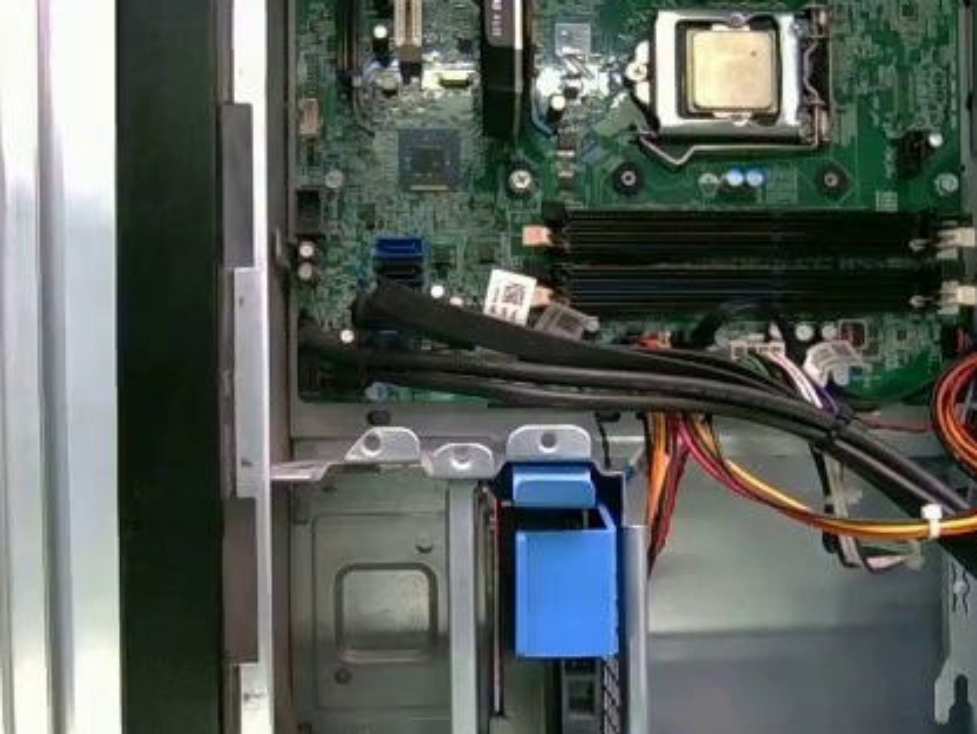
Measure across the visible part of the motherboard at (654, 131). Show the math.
Physical size ≈ 24.4 cm
Edge pixels: (294, 131), (959, 131)
Size in pixels = 959 - 294 = 665 px
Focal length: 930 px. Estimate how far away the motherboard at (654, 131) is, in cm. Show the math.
Distance = focal length · physical size / size in pixels = 930 · 24.4 / 665 = 34.1 cm
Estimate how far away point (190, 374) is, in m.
0.172
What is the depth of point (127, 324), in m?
0.171
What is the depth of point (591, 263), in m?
0.328
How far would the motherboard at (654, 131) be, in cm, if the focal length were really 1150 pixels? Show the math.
Distance = focal length · physical size / size in pixels = 1150 · 24.4 / 665 = 42.2 cm
